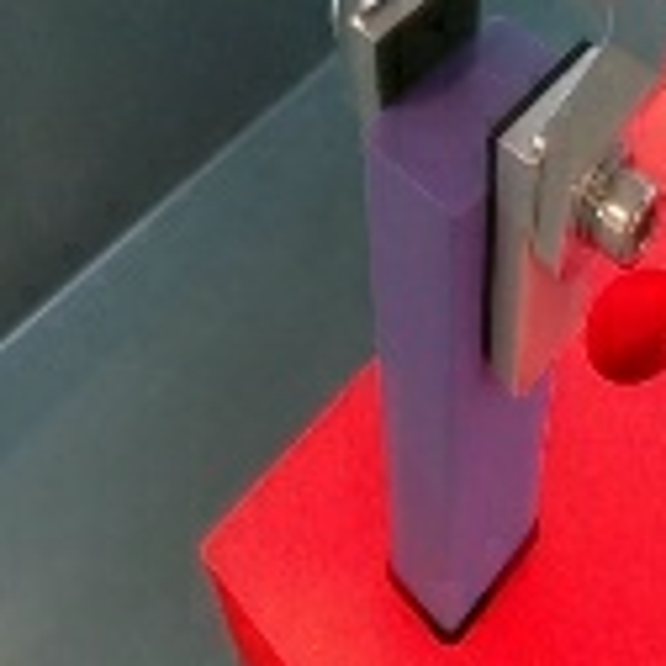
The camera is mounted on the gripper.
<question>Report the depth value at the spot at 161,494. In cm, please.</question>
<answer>27.5 centimeters</answer>
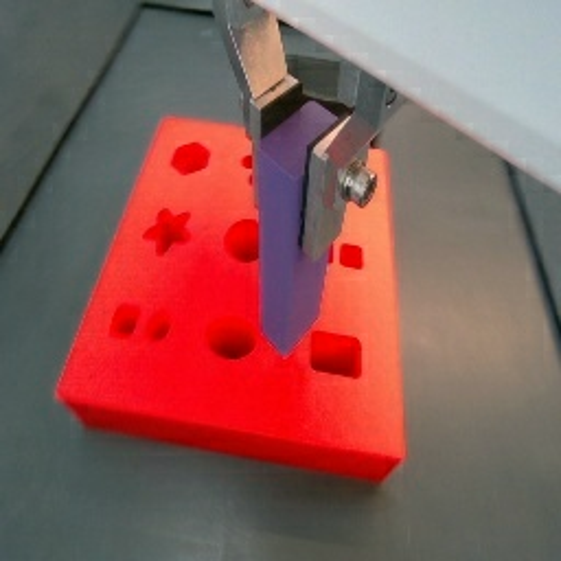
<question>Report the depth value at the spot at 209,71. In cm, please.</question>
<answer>47.9 centimeters</answer>
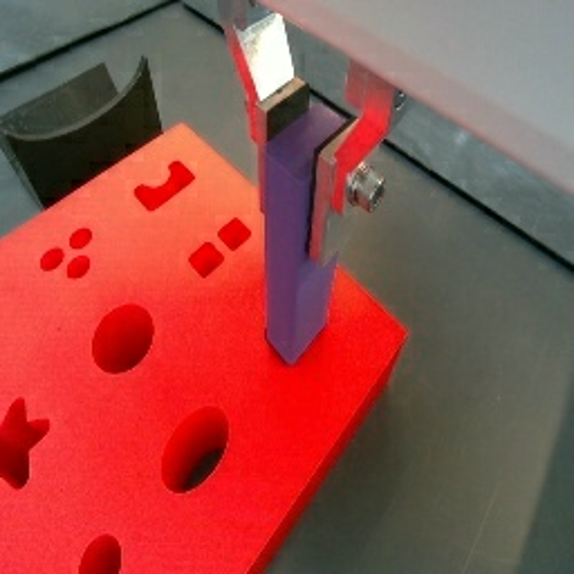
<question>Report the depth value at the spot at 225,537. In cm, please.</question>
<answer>15.6 centimeters</answer>
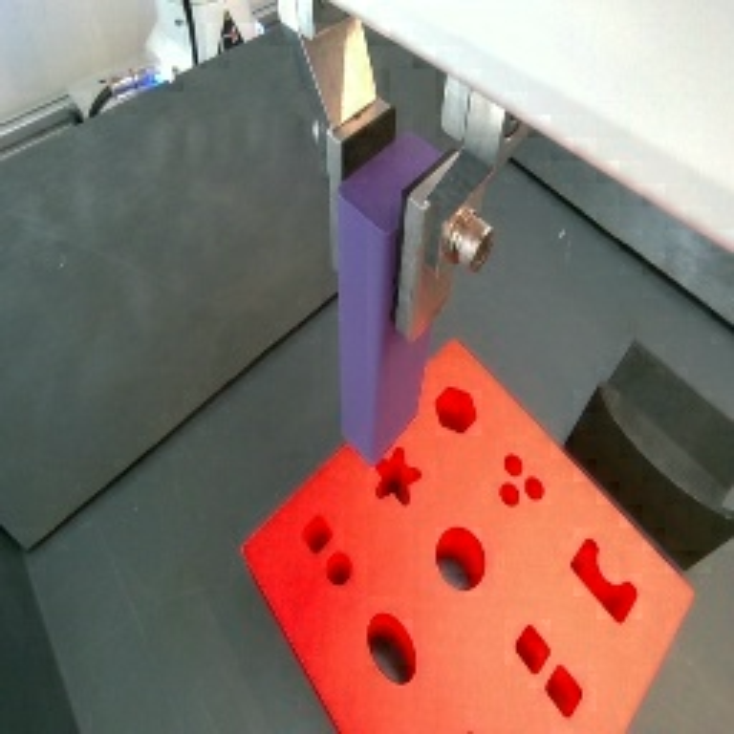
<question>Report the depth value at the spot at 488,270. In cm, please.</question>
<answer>52.1 centimeters</answer>
